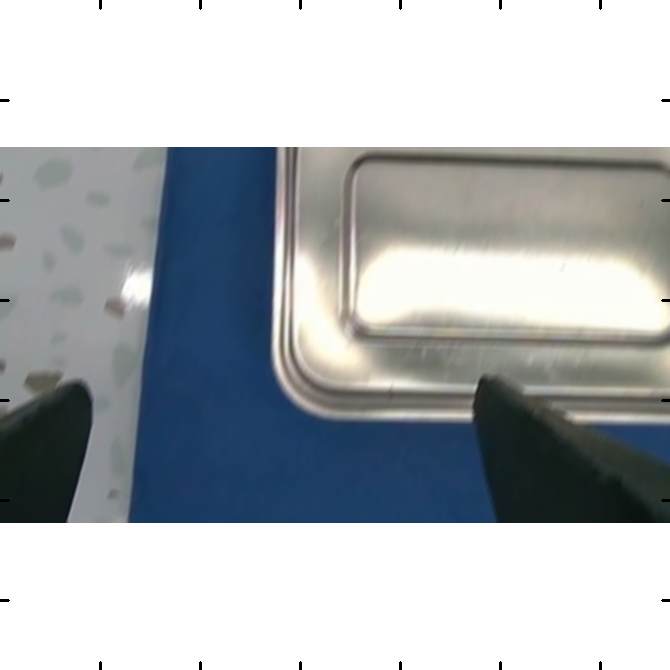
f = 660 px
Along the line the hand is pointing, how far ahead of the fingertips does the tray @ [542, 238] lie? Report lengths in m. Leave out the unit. 0.156
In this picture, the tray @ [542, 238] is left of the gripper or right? right
